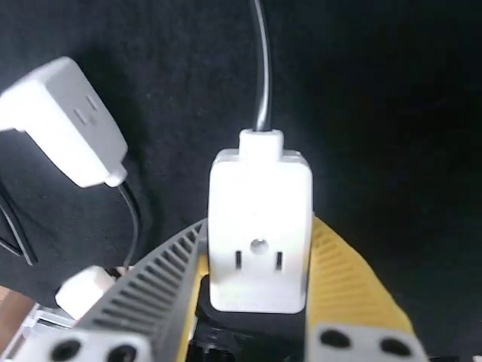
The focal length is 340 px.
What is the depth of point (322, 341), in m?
0.073
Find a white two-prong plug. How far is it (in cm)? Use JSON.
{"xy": [260, 213], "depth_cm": 10.8}
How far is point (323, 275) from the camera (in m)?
0.098
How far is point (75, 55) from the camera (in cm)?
14.5
